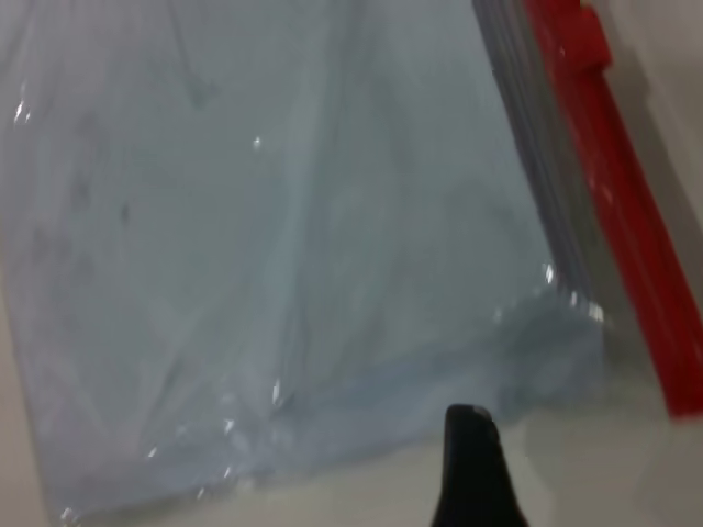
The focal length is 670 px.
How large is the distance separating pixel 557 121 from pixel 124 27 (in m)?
0.16

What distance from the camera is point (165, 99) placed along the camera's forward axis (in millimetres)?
222

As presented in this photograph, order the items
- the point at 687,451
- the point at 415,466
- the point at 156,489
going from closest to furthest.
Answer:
the point at 687,451, the point at 415,466, the point at 156,489

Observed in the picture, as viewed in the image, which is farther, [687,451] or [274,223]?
[274,223]

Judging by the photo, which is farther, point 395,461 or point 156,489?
point 156,489

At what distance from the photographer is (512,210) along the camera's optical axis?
0.520ft

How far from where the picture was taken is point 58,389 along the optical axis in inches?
10.08

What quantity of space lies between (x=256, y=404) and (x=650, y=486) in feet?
0.36

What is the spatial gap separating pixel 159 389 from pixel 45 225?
0.09 m

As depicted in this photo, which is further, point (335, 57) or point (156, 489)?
point (156, 489)

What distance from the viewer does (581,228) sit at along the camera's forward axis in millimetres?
150

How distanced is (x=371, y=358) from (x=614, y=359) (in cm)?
6.2

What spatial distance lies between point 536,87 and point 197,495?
158 millimetres

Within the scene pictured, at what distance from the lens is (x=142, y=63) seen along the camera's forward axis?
0.23 metres

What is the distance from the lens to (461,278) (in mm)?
166

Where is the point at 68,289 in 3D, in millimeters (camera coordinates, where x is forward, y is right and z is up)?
(252, -104, -8)

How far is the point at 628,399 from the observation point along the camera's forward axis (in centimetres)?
14.3

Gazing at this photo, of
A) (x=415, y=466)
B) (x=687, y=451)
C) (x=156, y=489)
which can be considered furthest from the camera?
(x=156, y=489)

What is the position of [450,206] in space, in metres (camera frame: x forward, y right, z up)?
(0.167, 0.026, 0.016)

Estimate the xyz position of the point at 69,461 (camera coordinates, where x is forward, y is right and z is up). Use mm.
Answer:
(251, -103, -72)

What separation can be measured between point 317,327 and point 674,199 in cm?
9.6

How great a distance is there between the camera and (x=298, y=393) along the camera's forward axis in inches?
7.58

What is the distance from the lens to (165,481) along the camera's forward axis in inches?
8.76
